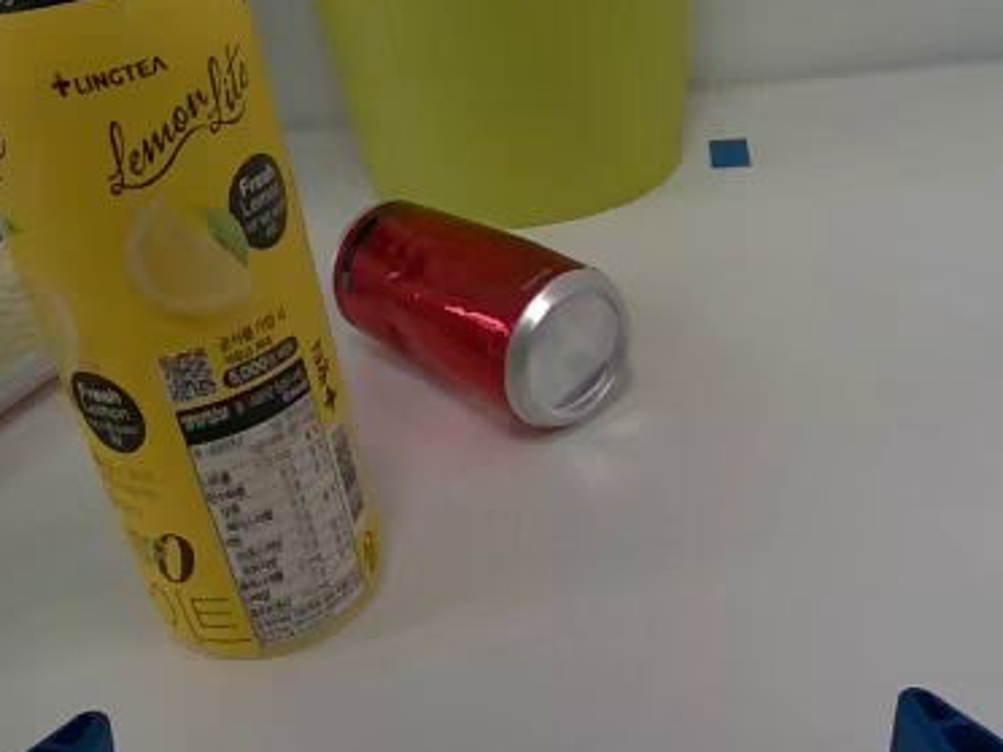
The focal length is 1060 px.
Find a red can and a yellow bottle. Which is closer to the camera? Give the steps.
Red can: at (524, 330), depth ≈ 31.6 cm
Yellow bottle: at (119, 114), depth ≈ 19.3 cm
Compare the depths: 19.3 < 31.6
Closer: yellow bottle
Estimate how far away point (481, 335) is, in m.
0.326
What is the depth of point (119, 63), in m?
0.189
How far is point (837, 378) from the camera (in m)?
0.349
